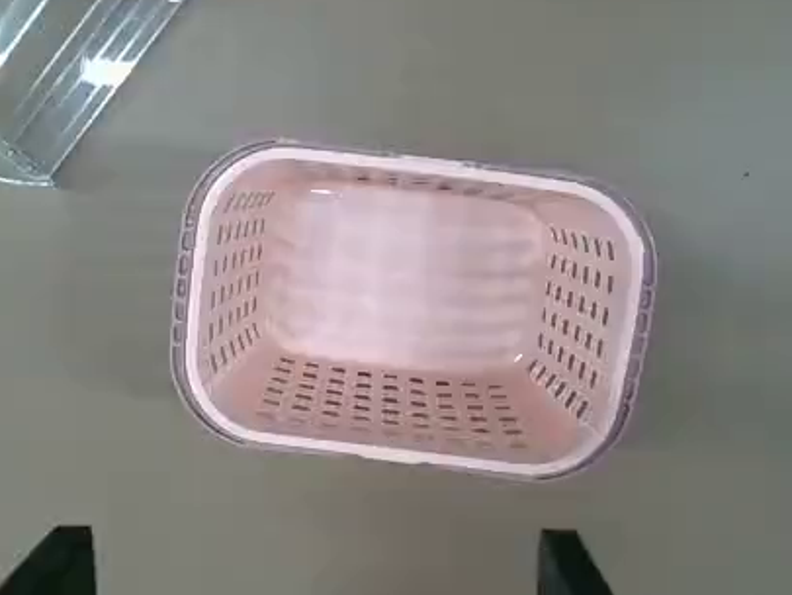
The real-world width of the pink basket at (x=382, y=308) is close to 198 mm.
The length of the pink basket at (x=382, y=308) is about 299 mm.
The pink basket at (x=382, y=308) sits 653 mm from the camera.
